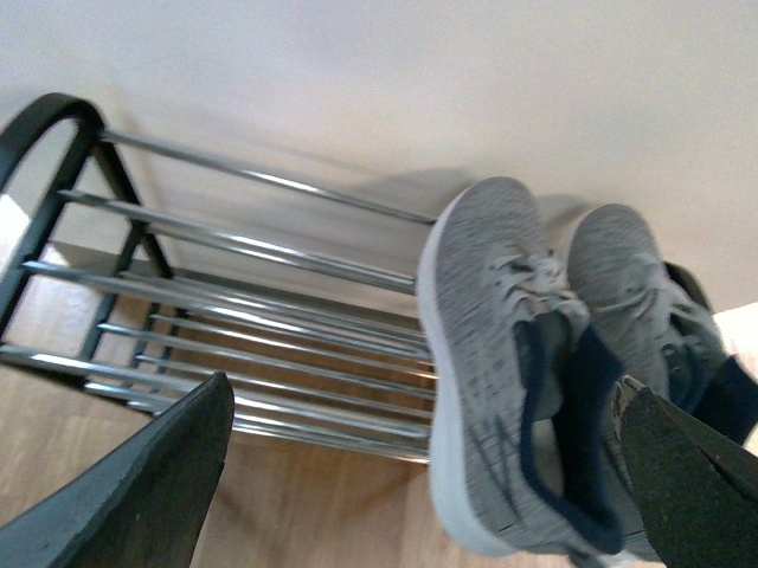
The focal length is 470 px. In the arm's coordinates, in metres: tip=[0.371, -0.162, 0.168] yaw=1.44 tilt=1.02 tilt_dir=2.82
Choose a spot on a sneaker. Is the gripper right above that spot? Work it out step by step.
Sneaker: pixel (514, 450)
Spot straight below the gripper: (230, 506)
Error right in the image ≈ 0.113 m
Error up in the image ≈ 0.012 m
Image right, in the arm's axes = (cos(yaw), sin(yaw)) = (cos(1.44), sin(1.44)) = (0.130, 0.991)
Image up, in the arm's axes = (-sin(yaw), cos(yaw)) = (-0.991, 0.130)
Move = error right × image right + error up × image up = 0.113 × (0.130, 0.991) + 0.012 × (-0.991, 0.130) = (0.003, 0.114) m
Goal = tip + move = (0.371, -0.162) + (0.003, 0.114) = (0.374, -0.048) m
Length of the move = √(0.003² + 0.114²) = 0.114 m
Lined up (within 0.02 m)? 0.114 ≥ 0.02, so no
